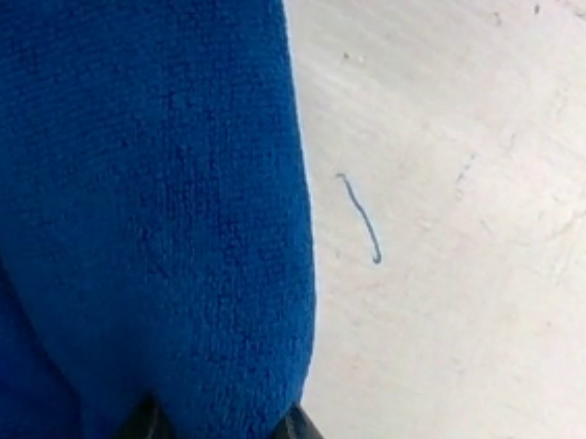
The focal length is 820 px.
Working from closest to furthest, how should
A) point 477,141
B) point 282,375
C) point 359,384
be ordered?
1. point 282,375
2. point 359,384
3. point 477,141

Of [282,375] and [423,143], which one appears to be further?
[423,143]

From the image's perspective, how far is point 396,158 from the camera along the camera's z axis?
0.688 feet

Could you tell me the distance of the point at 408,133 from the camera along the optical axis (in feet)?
0.69

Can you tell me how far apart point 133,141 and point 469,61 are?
0.375 ft

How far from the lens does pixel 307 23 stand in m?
0.20

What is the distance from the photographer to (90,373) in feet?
0.48

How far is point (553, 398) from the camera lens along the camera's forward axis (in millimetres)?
224

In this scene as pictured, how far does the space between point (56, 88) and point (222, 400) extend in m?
0.06

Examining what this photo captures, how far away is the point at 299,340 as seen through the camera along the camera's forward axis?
13.8 cm

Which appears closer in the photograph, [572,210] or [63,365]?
[63,365]

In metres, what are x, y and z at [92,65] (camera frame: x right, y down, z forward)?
(-0.034, -0.026, 0.139)

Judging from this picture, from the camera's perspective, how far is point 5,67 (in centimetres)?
14.4

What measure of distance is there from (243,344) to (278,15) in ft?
0.18

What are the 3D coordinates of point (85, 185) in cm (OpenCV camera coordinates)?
(-3.6, -0.6, 13.9)

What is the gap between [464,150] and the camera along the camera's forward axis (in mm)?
219

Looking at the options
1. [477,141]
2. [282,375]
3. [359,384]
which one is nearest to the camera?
[282,375]

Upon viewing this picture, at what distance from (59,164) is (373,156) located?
90 millimetres

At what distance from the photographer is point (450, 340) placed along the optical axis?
0.694ft

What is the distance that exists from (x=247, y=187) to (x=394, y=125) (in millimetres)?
82

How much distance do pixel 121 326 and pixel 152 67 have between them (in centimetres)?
4.4

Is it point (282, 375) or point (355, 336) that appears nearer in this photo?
point (282, 375)

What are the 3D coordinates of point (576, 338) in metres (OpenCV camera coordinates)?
(0.078, 0.033, 0.228)
